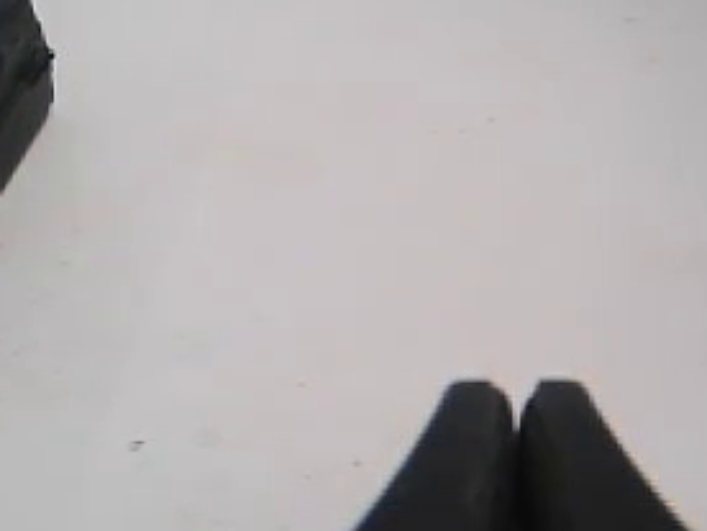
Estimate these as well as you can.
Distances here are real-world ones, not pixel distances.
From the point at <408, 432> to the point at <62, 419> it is 103 millimetres.
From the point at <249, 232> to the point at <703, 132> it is 181 millimetres.
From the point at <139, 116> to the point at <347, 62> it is 91 millimetres.
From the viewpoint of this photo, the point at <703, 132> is 485 millimetres away.
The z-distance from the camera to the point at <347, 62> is 550 millimetres.
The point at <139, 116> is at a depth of 527 millimetres.
